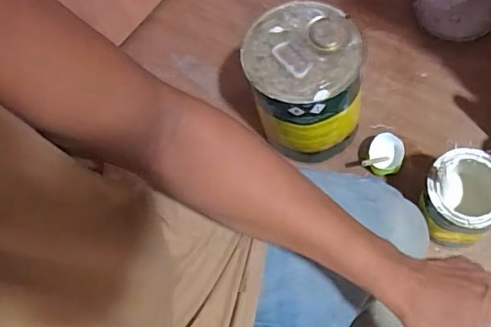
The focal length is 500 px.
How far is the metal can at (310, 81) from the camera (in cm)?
74.9
